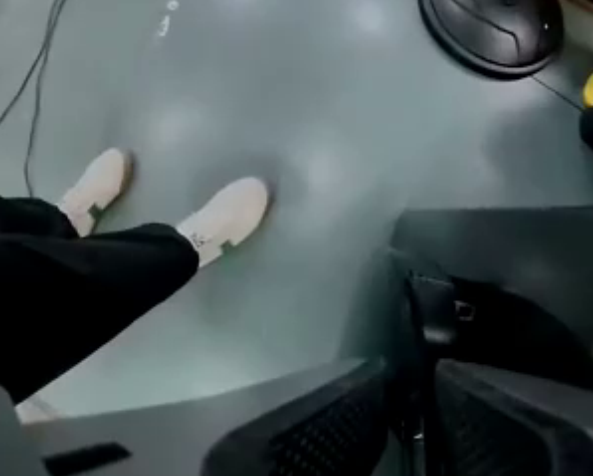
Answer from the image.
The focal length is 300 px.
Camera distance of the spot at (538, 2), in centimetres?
44.5 cm
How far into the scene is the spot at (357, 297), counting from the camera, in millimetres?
678 mm
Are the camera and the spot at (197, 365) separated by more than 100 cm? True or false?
False
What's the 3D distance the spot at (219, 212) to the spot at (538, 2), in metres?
0.922 m
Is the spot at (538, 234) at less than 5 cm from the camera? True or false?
False
